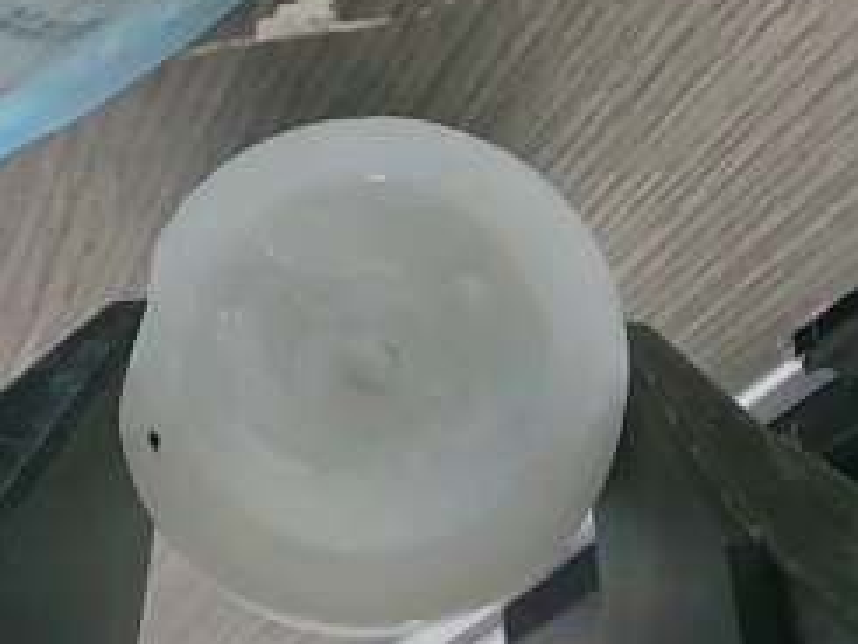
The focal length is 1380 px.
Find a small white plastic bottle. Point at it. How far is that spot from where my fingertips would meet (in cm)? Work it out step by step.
Where the fingertips would meet: pixel (365, 334), depth ≈ 14.9 cm
Small white plastic bottle: pixel (379, 348), depth ≈ 13.0 cm
Ahead = object depth - fingertip depth = 13.0 - 14.9 = -1.9 cm
Right of the fingertips ≈ 0.2 cm
Down from the fingertips ≈ -0.1 cm
Straight-line distance = √(ahead² + right² + down²) = √((-1.9)² + 0.2² + (-0.1)²) = 1.9 cm
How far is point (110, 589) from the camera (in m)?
0.116
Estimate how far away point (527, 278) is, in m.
0.130
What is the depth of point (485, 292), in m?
0.130
